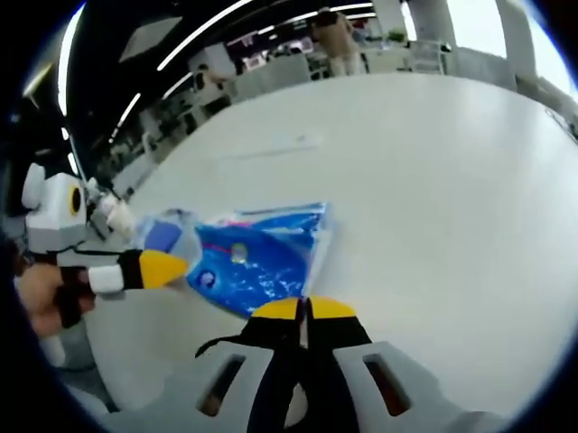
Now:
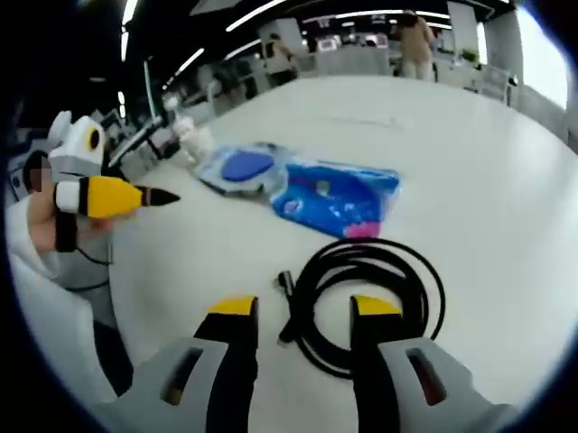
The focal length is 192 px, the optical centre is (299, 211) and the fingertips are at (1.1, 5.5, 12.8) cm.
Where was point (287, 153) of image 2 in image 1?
[194, 219]
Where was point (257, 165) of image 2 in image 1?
[170, 237]
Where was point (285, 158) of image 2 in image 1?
[193, 224]
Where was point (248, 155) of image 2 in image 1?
[162, 226]
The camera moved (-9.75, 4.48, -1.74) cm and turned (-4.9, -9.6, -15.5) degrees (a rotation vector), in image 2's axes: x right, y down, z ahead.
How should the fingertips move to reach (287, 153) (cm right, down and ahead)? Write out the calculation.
Same point in image 1: (194, 219)
Lens distortion: too large to triangulate
Depth: about 29.8 cm
Right of the camera: about -1.9 cm
Down from the camera: about -9.2 cm
From the fingertips = (right, down, depth) - fingertips = (-1.9, -9.2, 29.8) - (1.1, 5.5, 12.8) = (-3.0, -14.7, 17.0) cm
Between the fingers? no
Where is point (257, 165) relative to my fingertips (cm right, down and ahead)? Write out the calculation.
Same point in image 1: (170, 237)
Lens distortion: too large to triangulate
Depth: about 28.9 cm
Right of the camera: about -6.5 cm
Down from the camera: about -7.1 cm
From the fingertips = (right, down, depth) - fingertips = (-6.5, -7.1, 28.9) - (1.1, 5.5, 12.8) = (-7.6, -12.6, 16.1) cm
Between the fingers? no
